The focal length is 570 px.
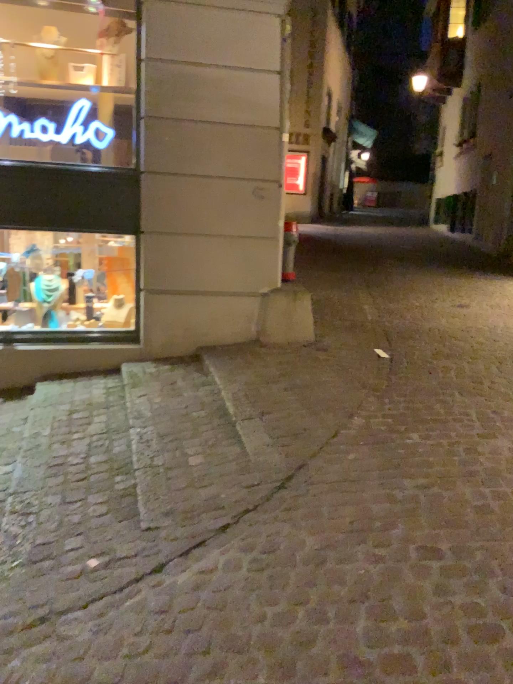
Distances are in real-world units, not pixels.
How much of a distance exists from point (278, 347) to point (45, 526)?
2.51 metres

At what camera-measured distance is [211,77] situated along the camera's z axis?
14.6 ft

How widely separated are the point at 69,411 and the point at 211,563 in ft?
6.66

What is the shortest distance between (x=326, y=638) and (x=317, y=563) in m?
0.38

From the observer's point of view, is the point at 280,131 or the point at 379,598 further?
the point at 280,131

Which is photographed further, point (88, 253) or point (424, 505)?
point (88, 253)

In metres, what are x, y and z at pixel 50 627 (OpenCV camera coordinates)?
(-0.71, 1.02, 1.97)

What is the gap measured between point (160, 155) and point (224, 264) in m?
1.01

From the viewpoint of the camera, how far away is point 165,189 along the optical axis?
4.56 m

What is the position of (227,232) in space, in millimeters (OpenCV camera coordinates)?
(-236, -850, 4738)

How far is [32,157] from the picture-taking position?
4.43 meters

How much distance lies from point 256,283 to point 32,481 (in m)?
2.52

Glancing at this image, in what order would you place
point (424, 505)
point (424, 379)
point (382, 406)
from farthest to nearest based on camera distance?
point (424, 379) > point (382, 406) > point (424, 505)

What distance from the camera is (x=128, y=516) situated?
2.62 meters

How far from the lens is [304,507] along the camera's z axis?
2564 mm

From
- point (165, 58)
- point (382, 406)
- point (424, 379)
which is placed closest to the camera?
point (382, 406)

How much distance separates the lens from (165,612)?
1982 millimetres

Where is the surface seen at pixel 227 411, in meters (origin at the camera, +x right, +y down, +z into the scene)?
(-0.18, 0.49, 3.62)

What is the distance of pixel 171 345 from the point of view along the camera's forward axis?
480 cm

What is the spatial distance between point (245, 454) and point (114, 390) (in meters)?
1.49

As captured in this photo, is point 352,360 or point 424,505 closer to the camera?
point 424,505

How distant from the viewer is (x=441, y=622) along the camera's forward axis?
5.90 ft

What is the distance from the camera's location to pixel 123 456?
3.19 metres
